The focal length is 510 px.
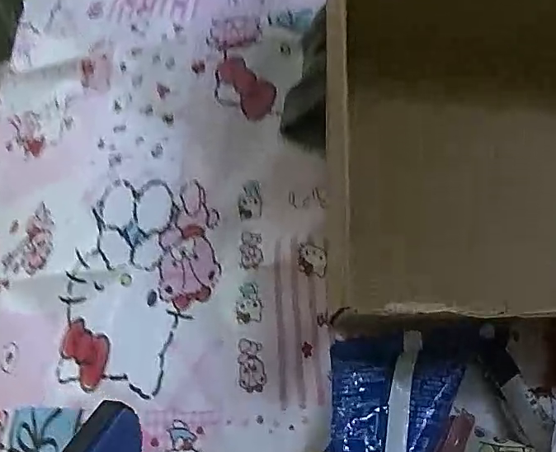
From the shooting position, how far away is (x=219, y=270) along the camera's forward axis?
29.2cm

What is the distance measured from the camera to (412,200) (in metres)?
0.29

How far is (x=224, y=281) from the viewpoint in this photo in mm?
288

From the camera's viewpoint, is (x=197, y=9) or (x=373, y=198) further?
(x=197, y=9)

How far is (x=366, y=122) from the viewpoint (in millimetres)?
310

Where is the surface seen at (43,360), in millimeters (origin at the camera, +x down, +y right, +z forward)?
(75, -141, 270)

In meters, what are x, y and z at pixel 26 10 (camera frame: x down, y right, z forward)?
(-0.207, -0.247, 0.416)

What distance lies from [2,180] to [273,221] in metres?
0.23

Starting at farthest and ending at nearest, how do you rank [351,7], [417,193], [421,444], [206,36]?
[206,36] → [417,193] → [351,7] → [421,444]

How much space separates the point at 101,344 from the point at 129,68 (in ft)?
0.72

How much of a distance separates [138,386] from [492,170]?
0.24 meters

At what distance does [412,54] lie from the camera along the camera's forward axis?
1.027 ft

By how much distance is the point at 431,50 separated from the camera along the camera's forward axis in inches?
12.13

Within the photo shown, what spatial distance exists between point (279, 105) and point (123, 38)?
157 millimetres

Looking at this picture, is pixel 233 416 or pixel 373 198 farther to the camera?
pixel 373 198

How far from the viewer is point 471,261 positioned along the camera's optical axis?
27.9cm

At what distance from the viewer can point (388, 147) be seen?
0.31 m

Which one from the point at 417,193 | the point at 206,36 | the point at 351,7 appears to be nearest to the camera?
the point at 351,7

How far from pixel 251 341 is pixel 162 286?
62 millimetres

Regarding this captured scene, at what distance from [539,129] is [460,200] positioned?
0.269 ft

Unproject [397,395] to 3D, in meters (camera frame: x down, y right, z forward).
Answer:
(0.077, 0.053, 0.218)

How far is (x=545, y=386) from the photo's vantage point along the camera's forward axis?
0.25 meters
